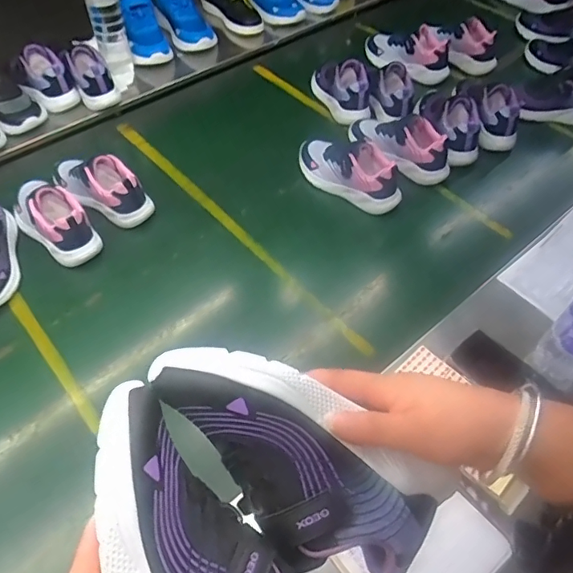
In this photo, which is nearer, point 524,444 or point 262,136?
point 524,444

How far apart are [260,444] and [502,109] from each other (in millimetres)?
862

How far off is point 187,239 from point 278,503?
23.56 inches

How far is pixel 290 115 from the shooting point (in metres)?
1.10

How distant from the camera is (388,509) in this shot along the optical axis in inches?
11.92

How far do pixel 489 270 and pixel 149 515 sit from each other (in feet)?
2.55

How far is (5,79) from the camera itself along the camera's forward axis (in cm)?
92.5

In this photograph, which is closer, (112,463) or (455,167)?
(112,463)

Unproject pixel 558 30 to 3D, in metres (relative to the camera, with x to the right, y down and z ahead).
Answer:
(0.591, -0.556, 1.103)

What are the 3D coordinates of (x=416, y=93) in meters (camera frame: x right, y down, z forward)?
(0.259, -0.386, 1.017)

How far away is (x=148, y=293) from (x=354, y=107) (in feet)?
1.77

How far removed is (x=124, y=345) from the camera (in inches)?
28.71

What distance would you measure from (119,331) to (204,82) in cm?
74.7

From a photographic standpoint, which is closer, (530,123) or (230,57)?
(530,123)

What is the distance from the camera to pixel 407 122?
88.0 cm

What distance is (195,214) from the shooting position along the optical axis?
0.87 m

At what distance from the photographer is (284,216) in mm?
954

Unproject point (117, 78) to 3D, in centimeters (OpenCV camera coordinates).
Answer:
(-34.5, -42.5, 103.6)

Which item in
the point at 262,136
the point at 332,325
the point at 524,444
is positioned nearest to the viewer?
the point at 524,444

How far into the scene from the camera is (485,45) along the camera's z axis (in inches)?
42.48

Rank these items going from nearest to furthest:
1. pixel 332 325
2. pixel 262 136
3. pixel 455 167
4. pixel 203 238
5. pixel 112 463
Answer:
pixel 112 463 < pixel 332 325 < pixel 203 238 < pixel 455 167 < pixel 262 136

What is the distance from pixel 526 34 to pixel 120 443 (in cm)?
126.9

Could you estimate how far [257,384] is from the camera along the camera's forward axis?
0.30 metres
